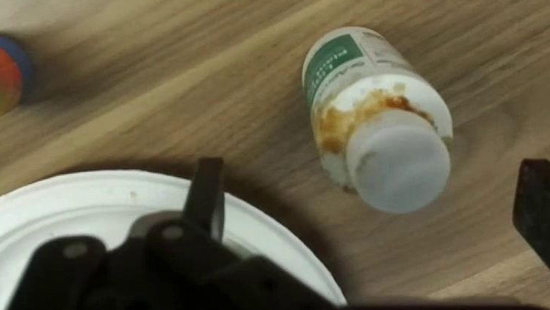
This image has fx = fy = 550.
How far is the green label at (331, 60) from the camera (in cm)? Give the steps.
Actual size ≈ 2.6 cm
Edge pixels: (304, 89), (353, 39)
Size in the image = √((353 - 304)² + (89 - 39)²) = 70 px
Distance = focal length · actual size / size in the image = 550 · 2.6 / 70 = 20.4 cm
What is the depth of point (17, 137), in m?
0.25
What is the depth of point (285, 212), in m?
0.26
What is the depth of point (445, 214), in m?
0.26
